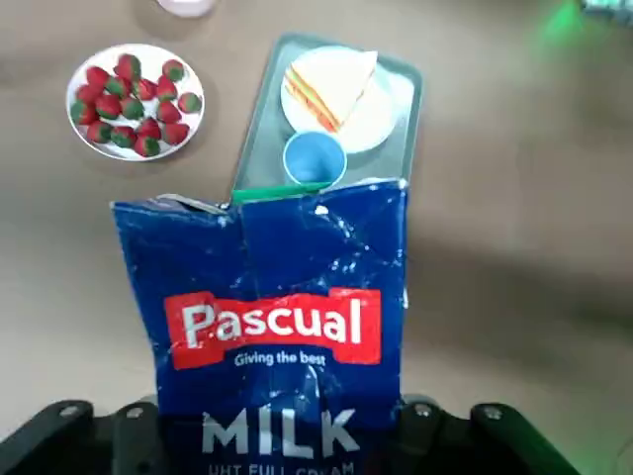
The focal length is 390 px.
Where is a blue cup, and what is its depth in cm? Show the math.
Location: (315, 158)
Edge pixels: (283, 156), (346, 160)
Apparent size = √((346 − 283)² + (160 − 156)²) = 63 px
Real size ≈ 7.8 cm
Depth = focal length × real size / apparent size = 390 × 7.8 / 63 = 48.3 cm
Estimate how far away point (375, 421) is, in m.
0.09
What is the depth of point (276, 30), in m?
0.63
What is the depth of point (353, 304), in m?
0.09
